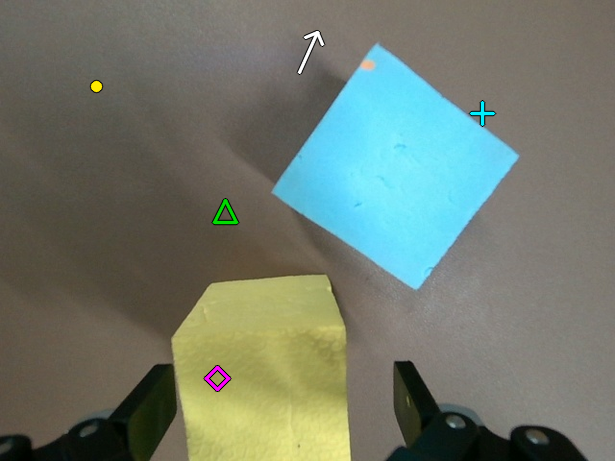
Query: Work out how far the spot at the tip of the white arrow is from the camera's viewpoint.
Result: 166 millimeters
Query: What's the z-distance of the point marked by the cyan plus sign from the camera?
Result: 175 millimeters
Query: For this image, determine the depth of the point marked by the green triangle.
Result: 177 millimeters
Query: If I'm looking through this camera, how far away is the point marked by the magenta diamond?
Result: 127 millimeters
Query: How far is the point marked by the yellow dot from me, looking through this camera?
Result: 165 millimeters
